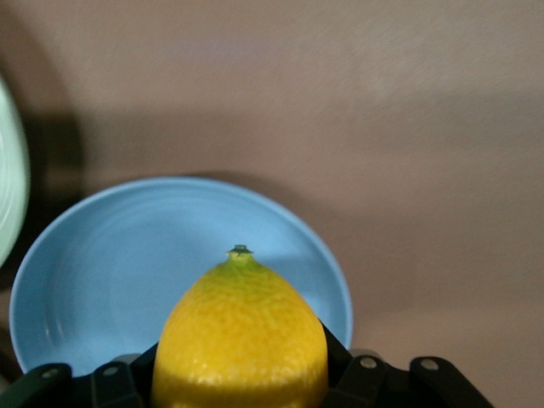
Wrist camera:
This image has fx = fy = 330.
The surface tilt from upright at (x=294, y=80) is 90°.
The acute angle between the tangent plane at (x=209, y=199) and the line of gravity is 61°.
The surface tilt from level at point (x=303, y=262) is 27°.
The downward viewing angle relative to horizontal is 72°.
